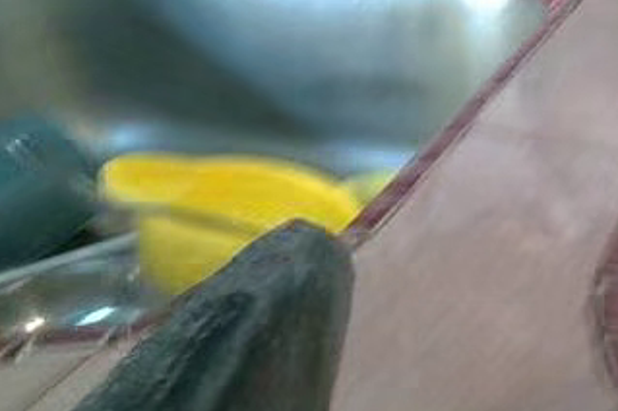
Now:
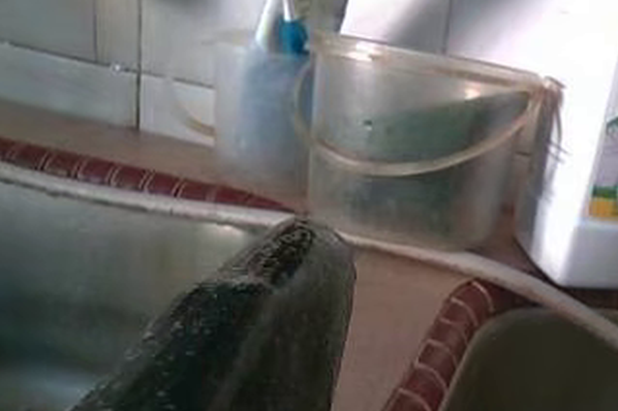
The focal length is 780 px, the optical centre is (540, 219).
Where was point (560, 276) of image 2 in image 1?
out of view
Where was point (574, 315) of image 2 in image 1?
out of view
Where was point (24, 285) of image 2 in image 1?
[323, 65]
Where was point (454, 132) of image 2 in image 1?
out of view
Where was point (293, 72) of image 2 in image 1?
out of view
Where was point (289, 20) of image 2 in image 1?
out of view
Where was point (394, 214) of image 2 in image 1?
out of view
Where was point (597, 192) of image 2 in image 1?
out of view
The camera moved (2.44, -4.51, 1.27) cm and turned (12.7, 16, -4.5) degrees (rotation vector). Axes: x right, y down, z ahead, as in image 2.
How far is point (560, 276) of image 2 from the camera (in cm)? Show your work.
In image 1: out of view, so can't triangulate
Estimated depth ≈ 38.5 cm
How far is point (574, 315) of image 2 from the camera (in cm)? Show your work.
In image 1: out of view, so can't triangulate
Estimated depth ≈ 37.9 cm
